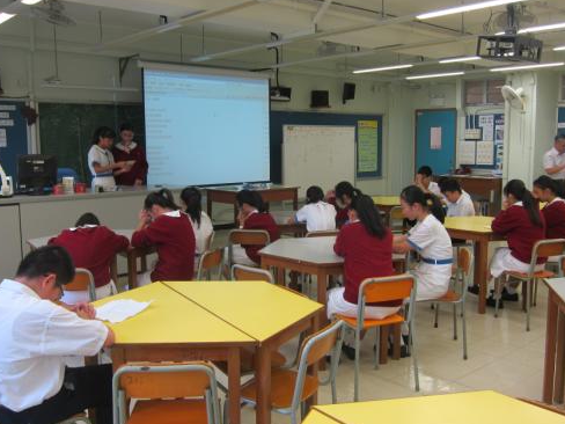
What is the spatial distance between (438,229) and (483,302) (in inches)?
57.3

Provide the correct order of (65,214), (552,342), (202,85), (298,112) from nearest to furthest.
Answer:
(552,342)
(65,214)
(202,85)
(298,112)

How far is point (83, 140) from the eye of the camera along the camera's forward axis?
807cm

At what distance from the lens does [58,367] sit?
7.38ft

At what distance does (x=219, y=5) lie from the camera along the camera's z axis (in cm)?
604

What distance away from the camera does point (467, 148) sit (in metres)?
11.5

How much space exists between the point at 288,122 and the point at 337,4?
3263mm

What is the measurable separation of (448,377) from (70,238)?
2718 millimetres

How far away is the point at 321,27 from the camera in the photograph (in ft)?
24.3

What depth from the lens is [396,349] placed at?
4.11m

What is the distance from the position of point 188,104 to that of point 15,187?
2552 mm

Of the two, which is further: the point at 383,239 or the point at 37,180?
the point at 37,180

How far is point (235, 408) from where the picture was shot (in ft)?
7.79

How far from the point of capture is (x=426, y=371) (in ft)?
12.6

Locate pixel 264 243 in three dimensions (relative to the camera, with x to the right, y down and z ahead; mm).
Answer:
(-155, 276, 4888)

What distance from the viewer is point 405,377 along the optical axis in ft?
12.4

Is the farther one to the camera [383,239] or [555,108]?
[555,108]

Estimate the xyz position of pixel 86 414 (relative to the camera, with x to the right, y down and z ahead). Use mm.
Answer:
(-837, 863, 2426)

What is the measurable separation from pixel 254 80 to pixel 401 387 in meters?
6.32

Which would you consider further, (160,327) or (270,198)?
(270,198)

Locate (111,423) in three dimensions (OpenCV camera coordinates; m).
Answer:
(-0.78, 0.97, 2.59)

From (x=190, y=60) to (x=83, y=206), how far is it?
3.37m

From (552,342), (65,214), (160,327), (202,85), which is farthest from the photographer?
(202,85)
